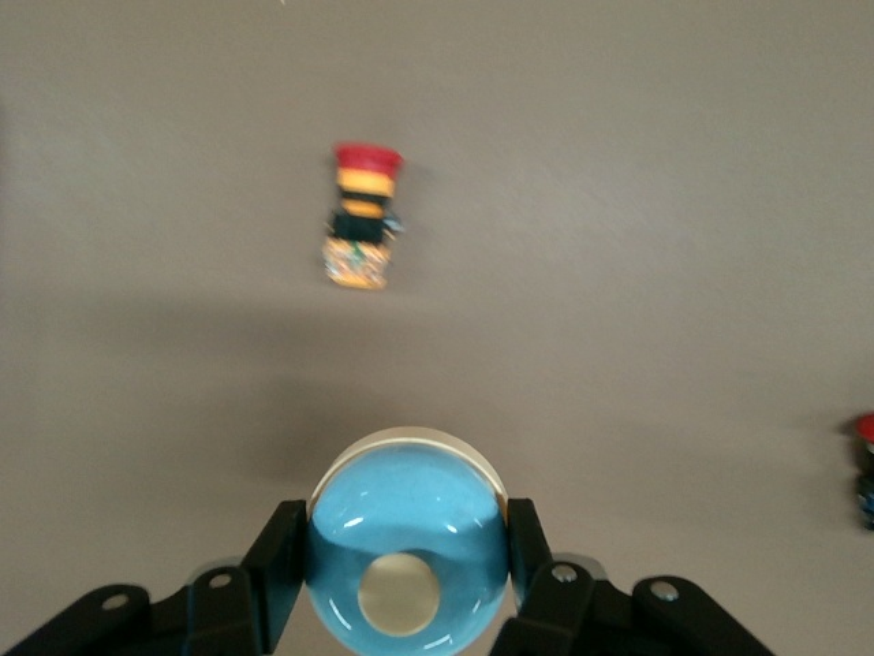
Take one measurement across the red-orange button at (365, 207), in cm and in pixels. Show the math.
Actual span ≈ 7.8 cm
Edge pixels: (355, 288), (374, 145)
Apparent span = √((374 - 355)² + (288 - 145)²) = 144 px
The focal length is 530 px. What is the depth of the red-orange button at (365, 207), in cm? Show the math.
Distance = focal length × actual span / apparent span = 530 × 7.8 / 144 = 28.7 cm
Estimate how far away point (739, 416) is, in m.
0.334
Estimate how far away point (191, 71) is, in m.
0.308
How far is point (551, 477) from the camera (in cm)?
33.8
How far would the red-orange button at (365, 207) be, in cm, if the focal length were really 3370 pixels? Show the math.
Distance = focal length × actual span / apparent span = 3370 × 7.8 / 144 = 182.5 cm
